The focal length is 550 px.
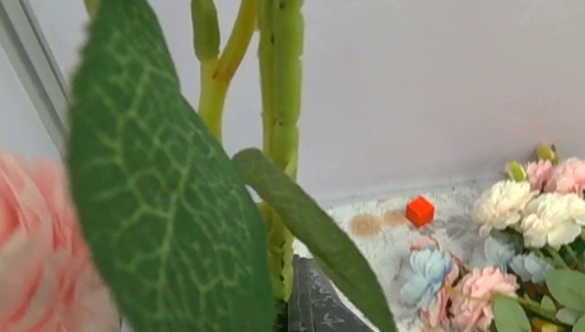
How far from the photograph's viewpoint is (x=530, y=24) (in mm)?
580

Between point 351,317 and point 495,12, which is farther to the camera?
point 495,12

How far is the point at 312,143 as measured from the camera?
664 millimetres

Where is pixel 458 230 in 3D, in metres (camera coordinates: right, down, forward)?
(0.205, 0.080, 0.674)

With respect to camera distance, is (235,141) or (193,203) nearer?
(193,203)

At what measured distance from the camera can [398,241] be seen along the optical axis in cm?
66.8

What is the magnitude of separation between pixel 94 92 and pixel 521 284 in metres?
0.582

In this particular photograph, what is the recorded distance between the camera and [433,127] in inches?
26.25

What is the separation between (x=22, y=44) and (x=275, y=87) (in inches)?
20.17

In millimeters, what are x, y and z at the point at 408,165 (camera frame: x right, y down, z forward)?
(149, 0, 707)

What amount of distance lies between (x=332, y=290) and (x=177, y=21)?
0.477 meters

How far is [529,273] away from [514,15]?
26.5 cm

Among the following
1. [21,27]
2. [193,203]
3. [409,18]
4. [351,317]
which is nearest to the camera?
[193,203]

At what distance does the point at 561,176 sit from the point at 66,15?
54.0 centimetres

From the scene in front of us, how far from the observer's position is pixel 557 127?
686 millimetres

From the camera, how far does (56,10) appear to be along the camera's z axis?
0.524 m

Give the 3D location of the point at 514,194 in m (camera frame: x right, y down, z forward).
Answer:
(0.236, 0.031, 0.579)

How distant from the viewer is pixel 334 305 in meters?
0.102

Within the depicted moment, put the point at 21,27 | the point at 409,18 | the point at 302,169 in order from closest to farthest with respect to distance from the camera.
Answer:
the point at 21,27, the point at 409,18, the point at 302,169

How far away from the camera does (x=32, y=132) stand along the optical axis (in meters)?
0.539

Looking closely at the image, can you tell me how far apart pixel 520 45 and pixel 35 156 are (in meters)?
0.516

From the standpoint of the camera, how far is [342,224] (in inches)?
27.34
